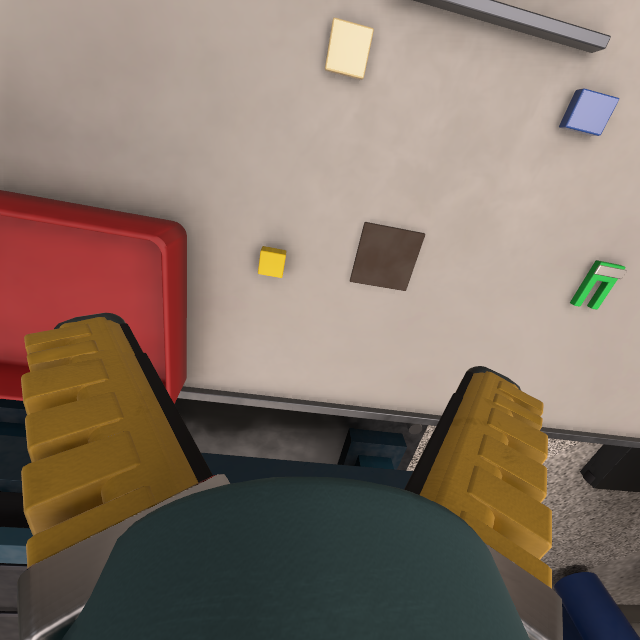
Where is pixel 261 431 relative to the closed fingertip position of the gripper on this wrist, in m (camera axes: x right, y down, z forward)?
(-0.300, 0.564, 1.585)

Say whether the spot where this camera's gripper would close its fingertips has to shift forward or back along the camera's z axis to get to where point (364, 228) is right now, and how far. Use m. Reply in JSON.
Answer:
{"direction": "forward", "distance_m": 0.332}

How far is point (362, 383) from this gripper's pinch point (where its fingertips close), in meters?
0.49

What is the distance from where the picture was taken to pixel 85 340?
0.09 metres

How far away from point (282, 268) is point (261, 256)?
0.03m

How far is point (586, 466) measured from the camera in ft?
6.91

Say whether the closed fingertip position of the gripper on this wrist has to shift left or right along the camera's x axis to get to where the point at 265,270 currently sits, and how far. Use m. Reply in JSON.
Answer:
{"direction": "left", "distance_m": 0.069}

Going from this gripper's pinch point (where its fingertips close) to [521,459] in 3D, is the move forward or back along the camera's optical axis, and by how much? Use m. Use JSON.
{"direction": "back", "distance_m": 0.039}

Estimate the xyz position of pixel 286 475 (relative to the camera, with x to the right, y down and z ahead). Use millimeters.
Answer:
(-107, 498, 1039)

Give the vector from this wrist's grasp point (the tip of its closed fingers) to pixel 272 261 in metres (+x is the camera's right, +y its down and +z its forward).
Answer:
(-0.059, -0.101, 0.329)

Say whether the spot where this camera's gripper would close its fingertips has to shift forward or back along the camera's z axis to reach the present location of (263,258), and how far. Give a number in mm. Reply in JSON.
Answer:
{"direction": "forward", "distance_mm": 326}

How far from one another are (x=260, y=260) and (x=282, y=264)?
30 mm

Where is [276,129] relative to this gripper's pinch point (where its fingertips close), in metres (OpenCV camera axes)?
(-0.046, -0.250, 0.275)

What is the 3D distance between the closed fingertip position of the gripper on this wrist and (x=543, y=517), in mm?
75

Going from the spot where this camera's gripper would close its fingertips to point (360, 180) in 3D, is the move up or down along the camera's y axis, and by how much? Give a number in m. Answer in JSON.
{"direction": "up", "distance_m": 0.203}

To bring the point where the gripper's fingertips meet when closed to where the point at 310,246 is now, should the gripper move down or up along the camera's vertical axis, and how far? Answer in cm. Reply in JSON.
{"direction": "up", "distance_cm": 12.5}

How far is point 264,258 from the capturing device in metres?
0.44

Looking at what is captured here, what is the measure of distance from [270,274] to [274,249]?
35 mm

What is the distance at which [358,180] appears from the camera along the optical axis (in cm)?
42.4

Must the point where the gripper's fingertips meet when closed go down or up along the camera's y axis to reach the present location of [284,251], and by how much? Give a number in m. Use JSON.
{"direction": "up", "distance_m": 0.116}
